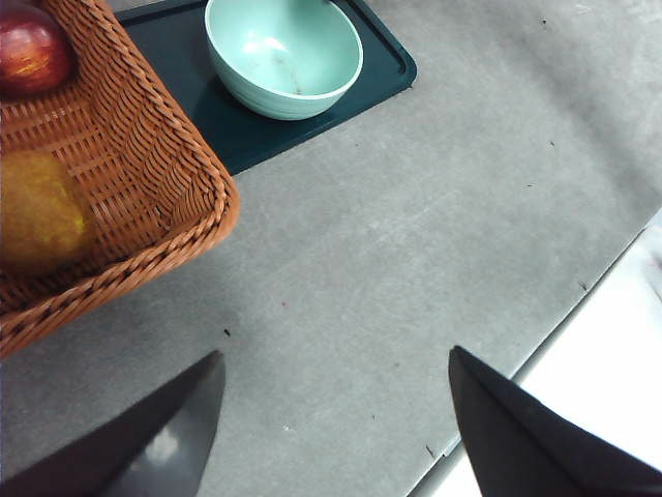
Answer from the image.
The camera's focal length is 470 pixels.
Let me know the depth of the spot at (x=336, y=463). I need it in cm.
about 29.8 cm
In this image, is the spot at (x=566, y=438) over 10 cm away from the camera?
no
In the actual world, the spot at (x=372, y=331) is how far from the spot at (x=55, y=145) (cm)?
about 24.9 cm
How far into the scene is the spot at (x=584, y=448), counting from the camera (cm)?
about 7.5 cm
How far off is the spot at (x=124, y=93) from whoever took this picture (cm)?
about 30.1 cm
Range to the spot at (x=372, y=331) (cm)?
about 34.3 cm
